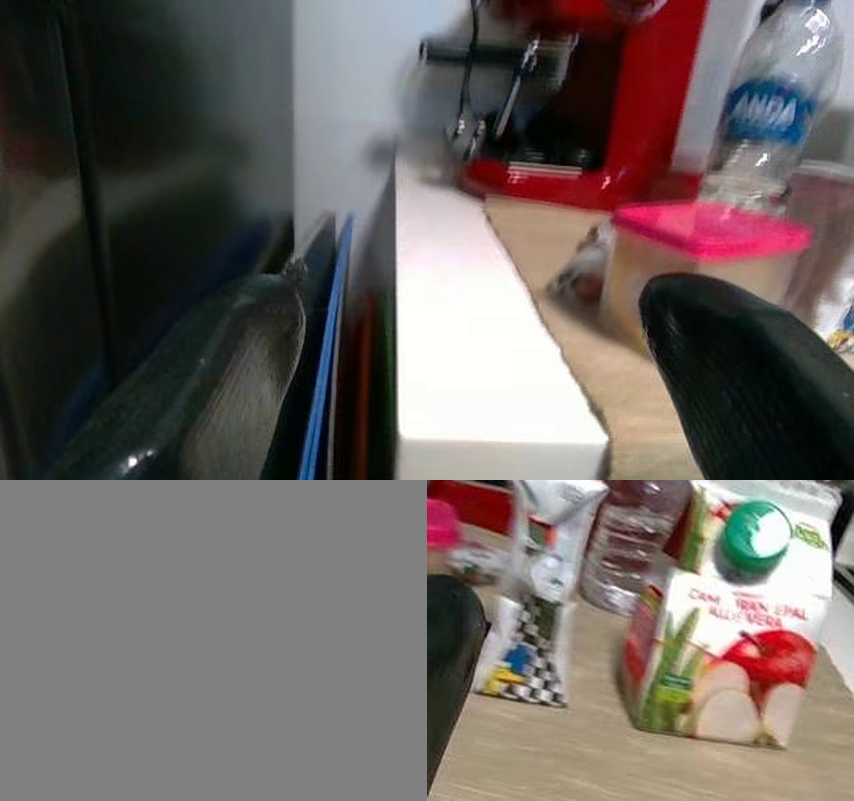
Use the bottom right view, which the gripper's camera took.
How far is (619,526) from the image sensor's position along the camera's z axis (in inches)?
15.75

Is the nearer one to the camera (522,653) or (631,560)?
(522,653)

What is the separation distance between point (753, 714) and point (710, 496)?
9.4 centimetres

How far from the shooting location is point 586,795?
0.225 metres

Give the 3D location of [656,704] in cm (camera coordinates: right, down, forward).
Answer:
(0.7, 2.6, 27.1)

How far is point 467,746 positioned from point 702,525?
12.9 cm

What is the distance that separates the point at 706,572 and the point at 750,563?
18mm

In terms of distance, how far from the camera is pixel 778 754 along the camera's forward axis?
28.1 centimetres

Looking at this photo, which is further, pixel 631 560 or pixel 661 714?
pixel 631 560

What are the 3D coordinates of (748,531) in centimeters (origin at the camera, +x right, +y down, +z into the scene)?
(4.4, -4.5, 26.3)

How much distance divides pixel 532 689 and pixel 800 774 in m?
0.115

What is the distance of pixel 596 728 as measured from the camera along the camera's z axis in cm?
26.8

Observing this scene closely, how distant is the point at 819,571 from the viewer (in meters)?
0.271

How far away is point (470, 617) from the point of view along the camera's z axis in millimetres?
95

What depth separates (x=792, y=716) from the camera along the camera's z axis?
28.1cm

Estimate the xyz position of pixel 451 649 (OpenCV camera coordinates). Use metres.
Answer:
(-0.025, 0.001, 0.086)

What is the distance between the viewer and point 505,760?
0.765ft

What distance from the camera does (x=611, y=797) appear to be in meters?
0.227

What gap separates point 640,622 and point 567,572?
0.052 metres

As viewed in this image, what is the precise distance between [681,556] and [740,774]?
0.296ft
